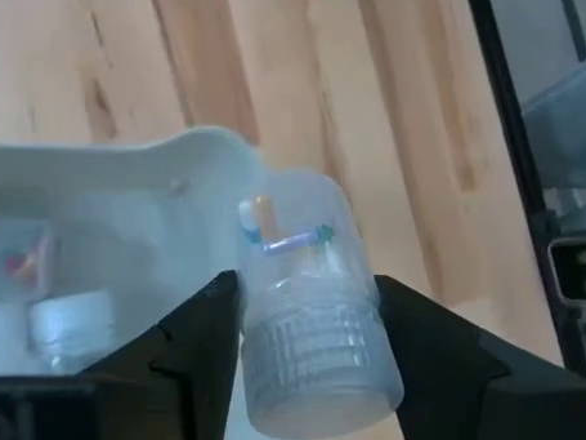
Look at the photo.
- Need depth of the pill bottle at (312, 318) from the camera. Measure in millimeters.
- 83 millimetres.
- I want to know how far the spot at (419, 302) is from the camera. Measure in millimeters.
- 88 millimetres.
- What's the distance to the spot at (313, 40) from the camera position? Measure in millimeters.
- 262 millimetres.
